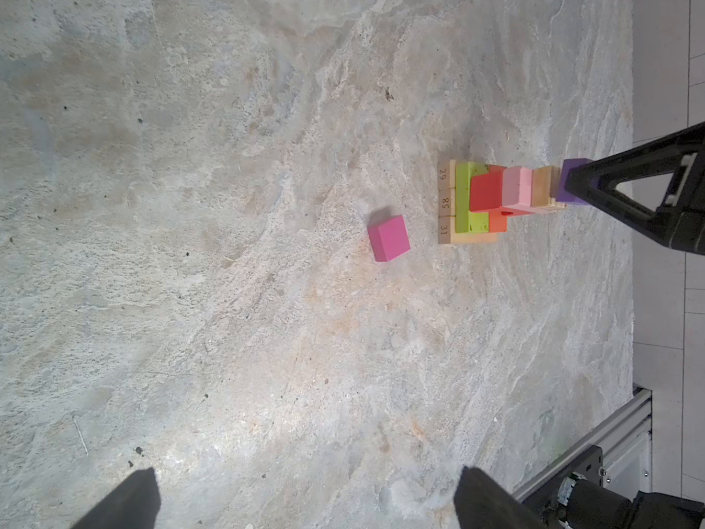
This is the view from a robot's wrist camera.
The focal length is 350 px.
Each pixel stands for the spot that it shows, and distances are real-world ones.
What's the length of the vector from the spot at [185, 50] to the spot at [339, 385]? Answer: approx. 25.5 cm
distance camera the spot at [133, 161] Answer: approx. 20.1 cm
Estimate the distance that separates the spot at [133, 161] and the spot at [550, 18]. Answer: approx. 51.1 cm
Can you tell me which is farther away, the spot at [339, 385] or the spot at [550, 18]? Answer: the spot at [550, 18]
